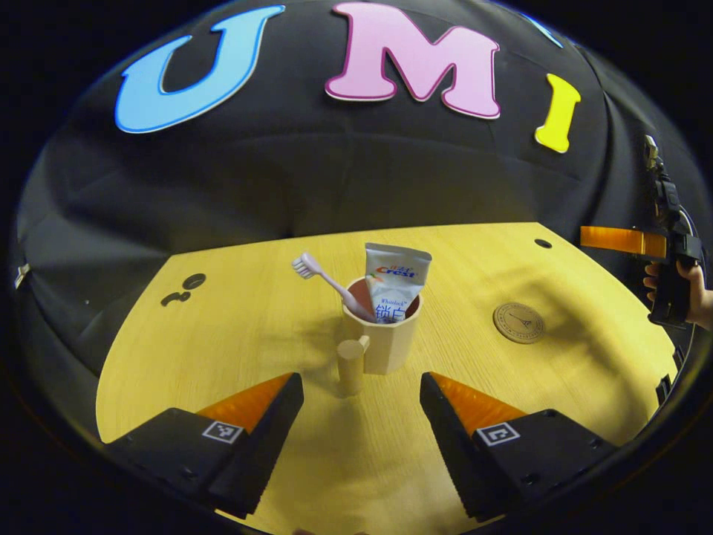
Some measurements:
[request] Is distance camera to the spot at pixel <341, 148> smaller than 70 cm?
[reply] Yep.
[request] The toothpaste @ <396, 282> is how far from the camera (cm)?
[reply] 17.7 cm.
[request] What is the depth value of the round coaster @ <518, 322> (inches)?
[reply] 11.2 in.
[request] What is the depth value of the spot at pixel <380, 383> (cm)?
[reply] 22.8 cm.
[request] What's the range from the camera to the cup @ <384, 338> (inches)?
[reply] 7.4 in.
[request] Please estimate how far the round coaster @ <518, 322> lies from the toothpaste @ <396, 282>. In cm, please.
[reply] 24.6 cm.
